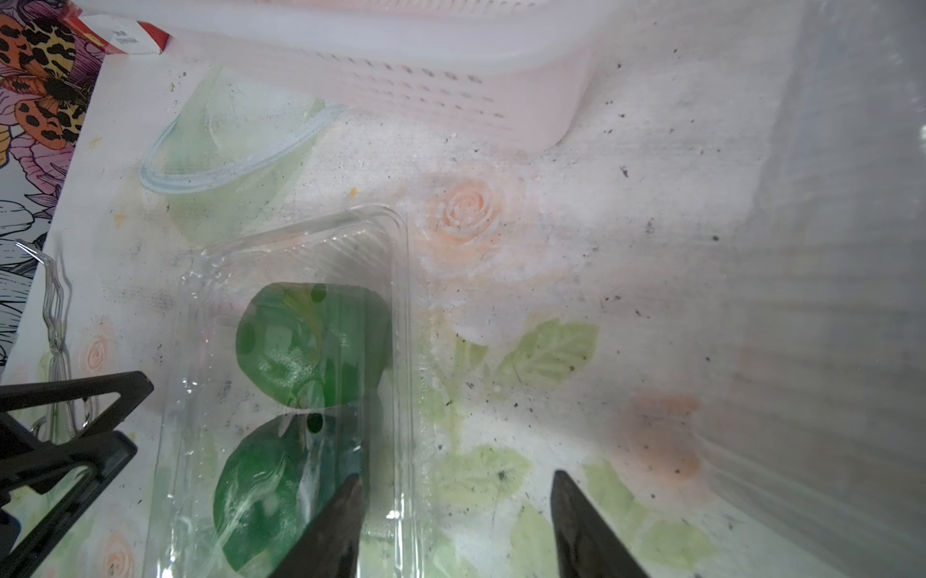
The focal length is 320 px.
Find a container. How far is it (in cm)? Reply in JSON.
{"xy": [348, 247], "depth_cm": 22.2}
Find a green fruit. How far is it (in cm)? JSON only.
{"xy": [313, 340], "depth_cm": 16.8}
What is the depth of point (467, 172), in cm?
19.9
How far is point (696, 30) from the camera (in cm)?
16.7
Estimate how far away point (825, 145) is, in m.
0.142
